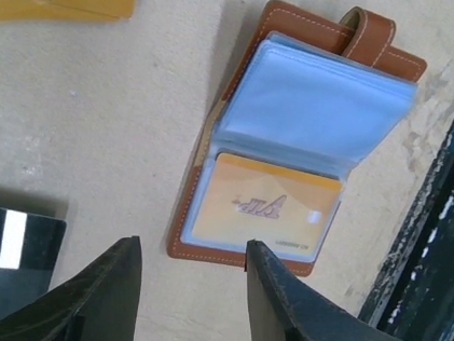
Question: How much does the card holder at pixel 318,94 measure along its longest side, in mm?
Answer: roughly 163 mm

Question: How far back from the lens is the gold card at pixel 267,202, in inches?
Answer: roughly 10.9 in

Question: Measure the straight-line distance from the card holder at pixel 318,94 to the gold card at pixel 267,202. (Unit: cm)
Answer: roughly 7.2 cm

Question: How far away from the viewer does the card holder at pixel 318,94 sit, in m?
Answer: roughly 0.240 m

